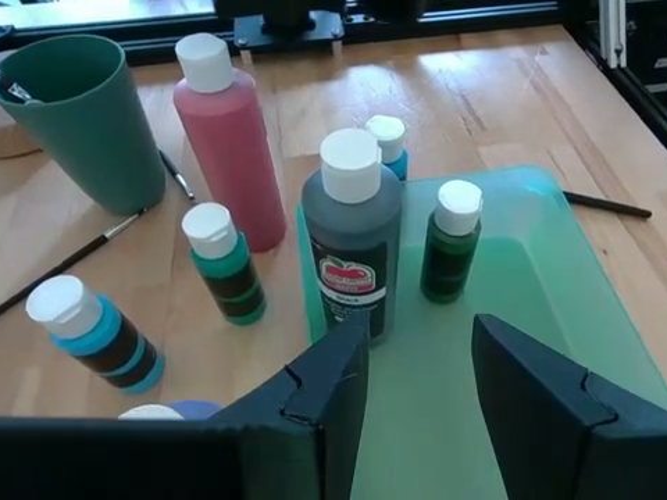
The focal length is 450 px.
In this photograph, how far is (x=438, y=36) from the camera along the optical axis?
551 millimetres

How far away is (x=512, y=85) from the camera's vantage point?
48.5 centimetres

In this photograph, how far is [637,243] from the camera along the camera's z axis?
0.347 metres

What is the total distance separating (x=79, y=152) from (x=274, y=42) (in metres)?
0.277

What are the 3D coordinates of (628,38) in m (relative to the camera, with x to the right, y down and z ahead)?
(0.403, -0.290, 0.574)

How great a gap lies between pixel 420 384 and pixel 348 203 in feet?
0.499

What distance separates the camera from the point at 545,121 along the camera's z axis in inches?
17.50

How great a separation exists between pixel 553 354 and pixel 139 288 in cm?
34.0

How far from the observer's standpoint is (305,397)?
6.6 centimetres

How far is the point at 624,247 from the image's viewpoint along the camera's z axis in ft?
1.137

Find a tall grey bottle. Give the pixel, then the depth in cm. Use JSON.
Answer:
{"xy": [350, 236], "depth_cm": 20.6}

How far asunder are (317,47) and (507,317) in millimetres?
399

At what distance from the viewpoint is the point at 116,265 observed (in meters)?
0.374

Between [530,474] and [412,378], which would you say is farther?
[412,378]

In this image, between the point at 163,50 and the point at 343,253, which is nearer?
the point at 343,253

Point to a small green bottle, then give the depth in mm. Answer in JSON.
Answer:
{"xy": [452, 240], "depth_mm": 273}

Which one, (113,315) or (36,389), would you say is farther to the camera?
(36,389)

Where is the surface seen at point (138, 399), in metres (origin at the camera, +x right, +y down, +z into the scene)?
(-0.128, 0.099, 0.308)

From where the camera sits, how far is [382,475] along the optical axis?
0.265 meters
